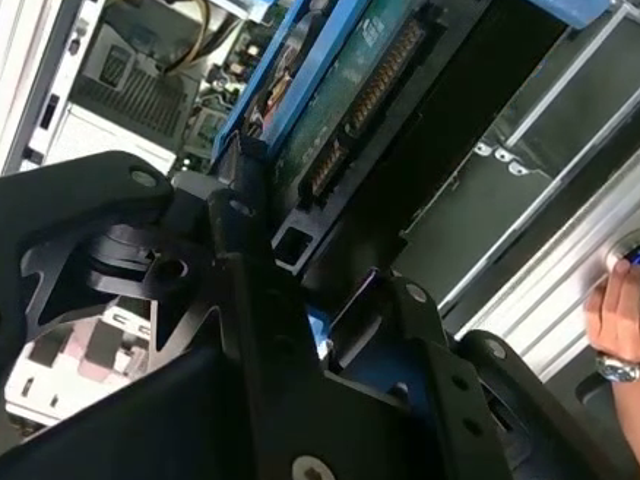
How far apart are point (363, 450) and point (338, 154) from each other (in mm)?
64

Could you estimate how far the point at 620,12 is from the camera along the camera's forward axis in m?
0.36

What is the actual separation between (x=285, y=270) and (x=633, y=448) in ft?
3.02

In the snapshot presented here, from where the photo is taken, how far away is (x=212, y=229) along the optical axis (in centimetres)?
10.8

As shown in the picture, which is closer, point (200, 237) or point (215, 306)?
point (215, 306)

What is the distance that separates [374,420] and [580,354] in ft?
2.65

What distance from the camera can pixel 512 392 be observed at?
0.373 ft

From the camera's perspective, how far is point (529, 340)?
72.7cm

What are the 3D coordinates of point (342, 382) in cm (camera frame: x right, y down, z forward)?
(0.3, 2.2, 9.2)

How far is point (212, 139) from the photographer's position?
53.7 cm

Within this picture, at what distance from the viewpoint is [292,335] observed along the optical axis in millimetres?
85

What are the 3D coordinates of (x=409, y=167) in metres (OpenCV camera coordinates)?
(0.019, -0.015, 0.125)

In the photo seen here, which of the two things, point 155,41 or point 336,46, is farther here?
point 155,41

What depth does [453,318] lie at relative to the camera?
1.527 feet

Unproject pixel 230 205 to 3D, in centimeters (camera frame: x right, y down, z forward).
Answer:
(-1.8, -0.7, 11.7)

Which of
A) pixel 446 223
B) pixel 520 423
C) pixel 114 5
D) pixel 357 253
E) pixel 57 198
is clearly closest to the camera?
pixel 57 198

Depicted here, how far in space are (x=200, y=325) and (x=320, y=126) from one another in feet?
0.20

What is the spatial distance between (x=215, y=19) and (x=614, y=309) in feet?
1.63

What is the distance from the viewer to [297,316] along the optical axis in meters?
0.09

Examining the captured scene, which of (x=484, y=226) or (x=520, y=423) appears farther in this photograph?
(x=484, y=226)

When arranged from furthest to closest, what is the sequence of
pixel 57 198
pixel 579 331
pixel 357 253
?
pixel 579 331
pixel 357 253
pixel 57 198

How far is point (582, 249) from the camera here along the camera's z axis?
2.155 feet

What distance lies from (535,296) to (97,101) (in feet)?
1.73
